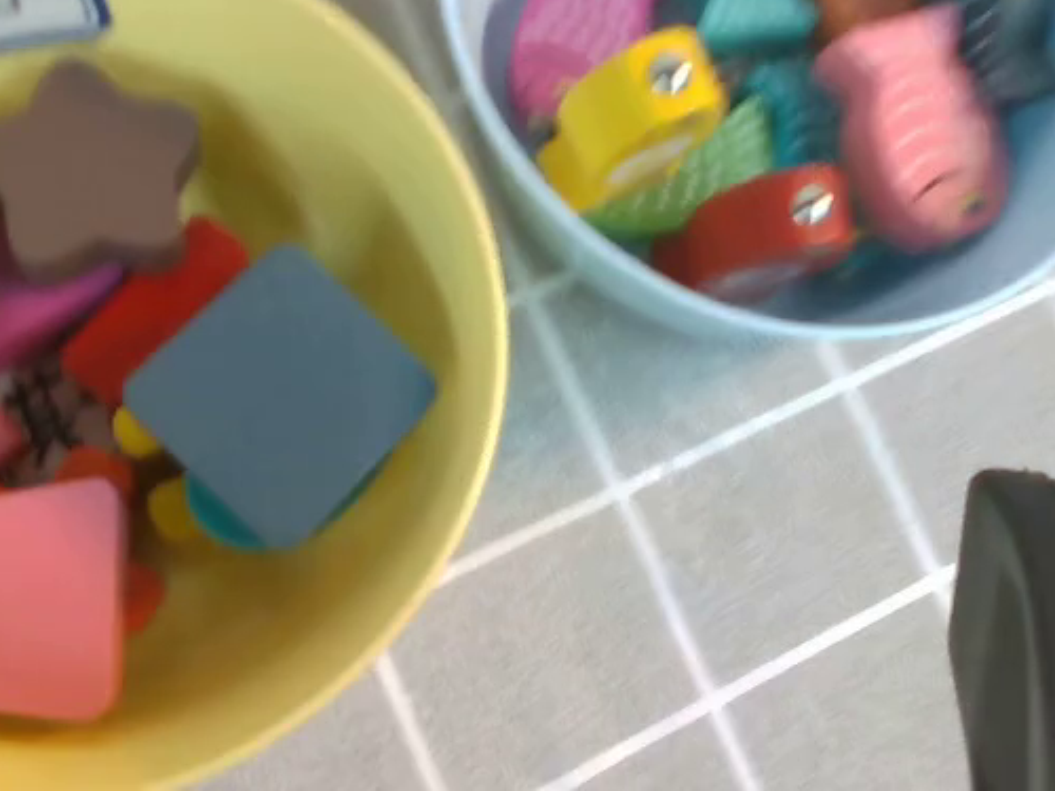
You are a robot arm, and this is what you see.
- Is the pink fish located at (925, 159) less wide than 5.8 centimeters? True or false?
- True
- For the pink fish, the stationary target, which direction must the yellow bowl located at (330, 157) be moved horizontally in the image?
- Right
